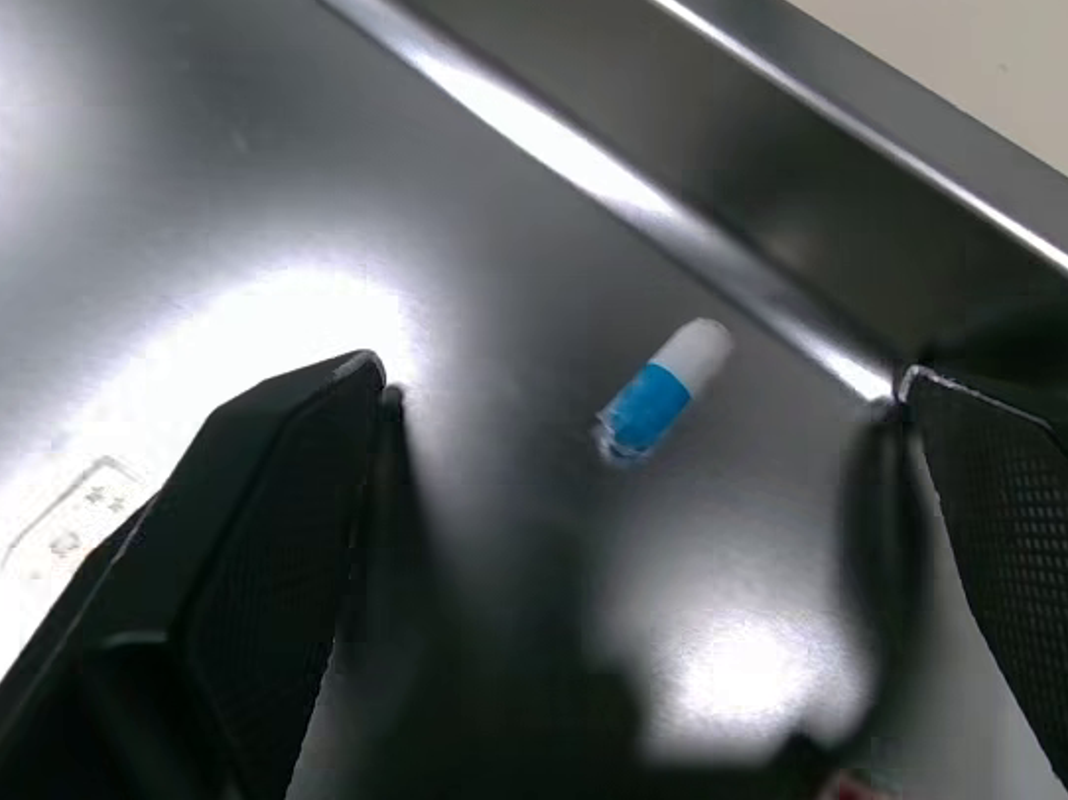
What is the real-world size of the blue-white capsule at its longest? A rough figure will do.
26 millimetres.
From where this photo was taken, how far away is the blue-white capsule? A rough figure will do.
105 millimetres.
